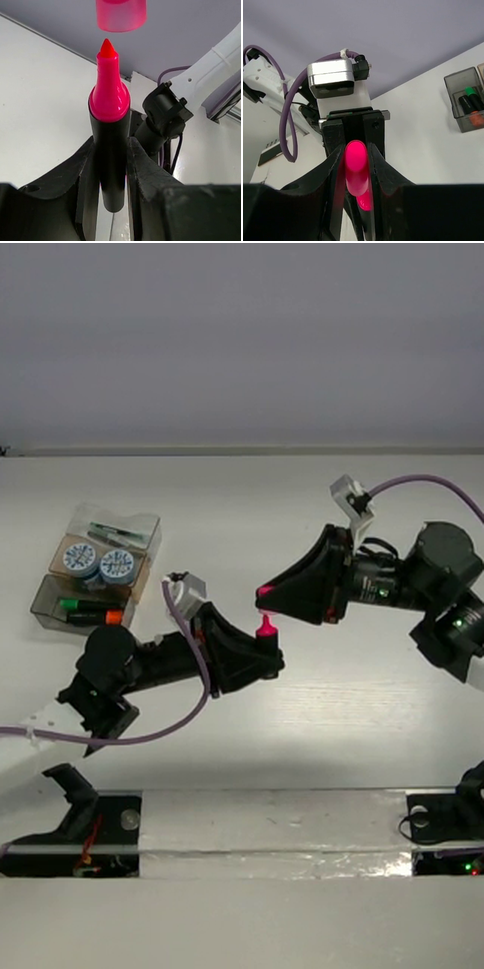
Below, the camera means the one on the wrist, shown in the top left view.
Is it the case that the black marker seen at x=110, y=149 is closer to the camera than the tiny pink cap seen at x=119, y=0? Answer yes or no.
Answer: No.
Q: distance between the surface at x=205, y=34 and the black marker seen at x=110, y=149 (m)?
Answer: Somewhere around 0.663 m.
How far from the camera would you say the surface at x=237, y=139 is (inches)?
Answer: 31.3 in from the camera.
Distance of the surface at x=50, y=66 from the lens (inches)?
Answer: The camera is 23.7 in from the surface at x=50, y=66.
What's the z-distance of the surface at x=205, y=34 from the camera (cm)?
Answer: About 68.2 cm from the camera.
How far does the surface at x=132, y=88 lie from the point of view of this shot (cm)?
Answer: It's about 70.0 cm away.
